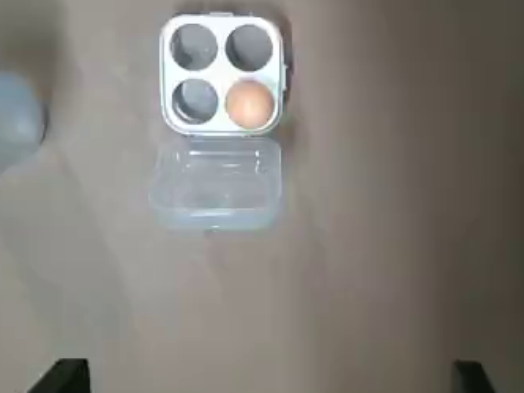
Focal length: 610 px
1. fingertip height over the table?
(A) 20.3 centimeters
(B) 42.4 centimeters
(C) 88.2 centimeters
B
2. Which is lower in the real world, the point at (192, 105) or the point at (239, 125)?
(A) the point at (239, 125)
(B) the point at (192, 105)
B
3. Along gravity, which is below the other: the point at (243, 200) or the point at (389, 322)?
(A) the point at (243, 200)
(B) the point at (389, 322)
B
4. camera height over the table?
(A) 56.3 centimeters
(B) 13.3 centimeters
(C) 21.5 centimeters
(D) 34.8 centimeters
A
